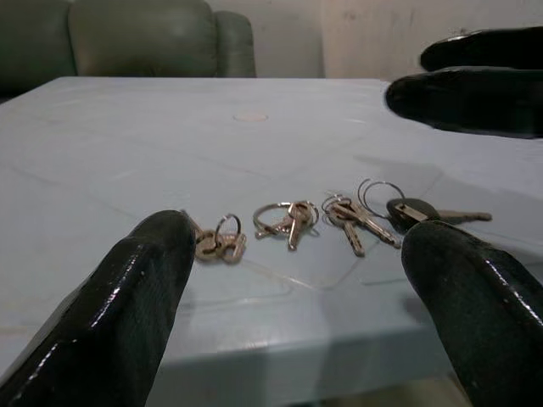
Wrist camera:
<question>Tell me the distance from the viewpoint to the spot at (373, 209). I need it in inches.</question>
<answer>About 10.3 in.</answer>
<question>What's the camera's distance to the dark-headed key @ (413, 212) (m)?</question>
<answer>About 0.241 m.</answer>
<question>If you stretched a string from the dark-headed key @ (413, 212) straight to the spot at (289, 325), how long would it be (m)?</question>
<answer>About 0.129 m.</answer>
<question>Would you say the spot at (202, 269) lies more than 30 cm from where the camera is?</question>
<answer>No.</answer>
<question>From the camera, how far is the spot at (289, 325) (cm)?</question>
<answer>About 16.4 cm.</answer>
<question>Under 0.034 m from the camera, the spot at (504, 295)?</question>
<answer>No.</answer>
